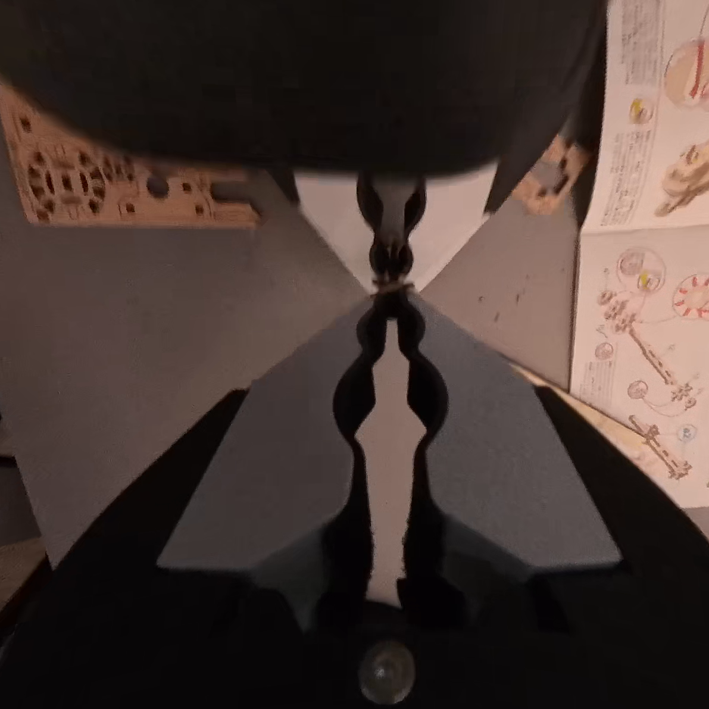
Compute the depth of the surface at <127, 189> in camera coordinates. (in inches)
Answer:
8.3 in
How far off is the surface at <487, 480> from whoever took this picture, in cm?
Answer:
7.5 cm
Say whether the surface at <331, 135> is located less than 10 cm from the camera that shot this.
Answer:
yes
